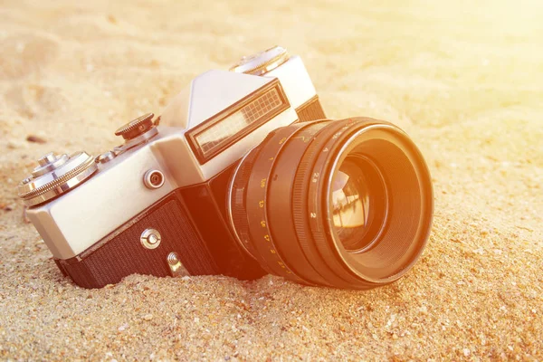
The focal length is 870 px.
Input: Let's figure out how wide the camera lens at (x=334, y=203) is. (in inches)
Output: 2.2
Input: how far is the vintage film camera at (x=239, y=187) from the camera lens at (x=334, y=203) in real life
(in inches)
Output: 1.3
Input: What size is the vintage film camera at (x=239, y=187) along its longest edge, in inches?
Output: 5.8
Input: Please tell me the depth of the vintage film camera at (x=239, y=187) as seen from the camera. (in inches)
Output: 11.9
